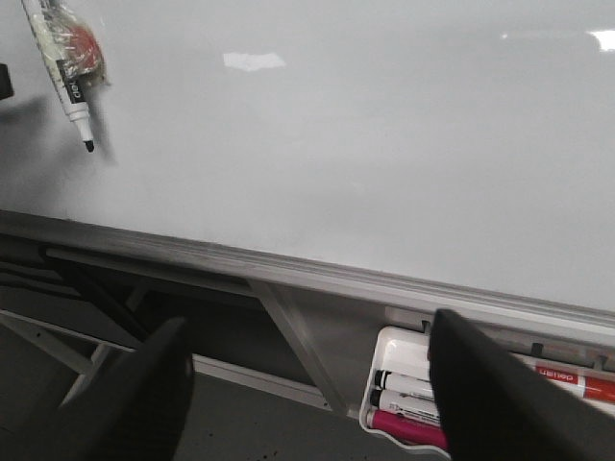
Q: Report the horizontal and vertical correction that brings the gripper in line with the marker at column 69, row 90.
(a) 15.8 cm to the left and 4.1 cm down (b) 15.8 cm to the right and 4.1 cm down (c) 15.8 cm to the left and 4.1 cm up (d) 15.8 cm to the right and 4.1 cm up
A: c
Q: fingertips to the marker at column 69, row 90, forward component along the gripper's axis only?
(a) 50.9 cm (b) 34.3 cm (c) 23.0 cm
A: c
